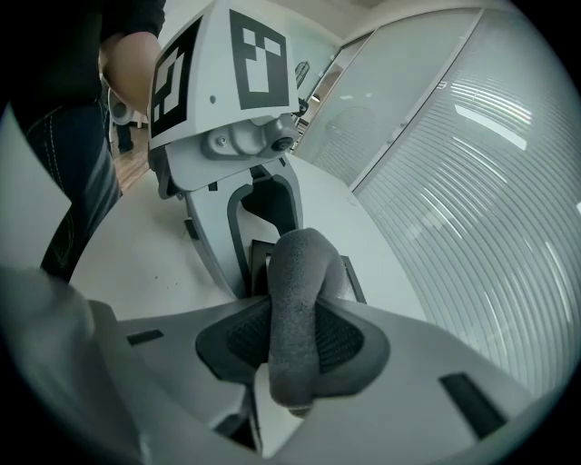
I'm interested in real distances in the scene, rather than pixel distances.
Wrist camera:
Please determine how far apart pixel (250,153) and pixel (398,173) are. No need to be exact.
Answer:
Approx. 22 inches.
Tell which is farther away: pixel (217,192) or pixel (172,247).
Answer:
Pixel (172,247).
At what distance from the camera does pixel (398,173) appear? No need to be exact.
Answer:
Approx. 17 inches.
Give me the depth of pixel (206,201). No need to be exact.
Answer:
Approx. 3 inches.
